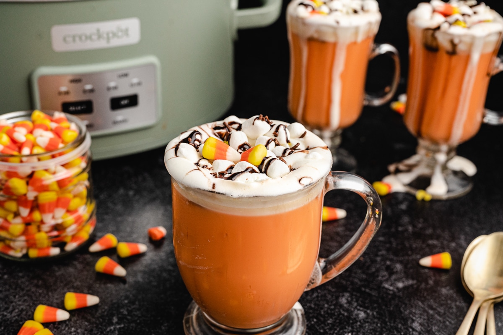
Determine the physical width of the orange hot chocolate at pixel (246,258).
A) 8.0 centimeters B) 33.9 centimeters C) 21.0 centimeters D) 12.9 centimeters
A
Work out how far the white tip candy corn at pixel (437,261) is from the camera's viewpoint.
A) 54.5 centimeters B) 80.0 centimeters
A
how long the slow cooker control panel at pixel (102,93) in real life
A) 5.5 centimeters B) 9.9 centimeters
B
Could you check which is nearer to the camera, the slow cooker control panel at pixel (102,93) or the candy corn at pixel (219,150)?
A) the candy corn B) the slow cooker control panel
A
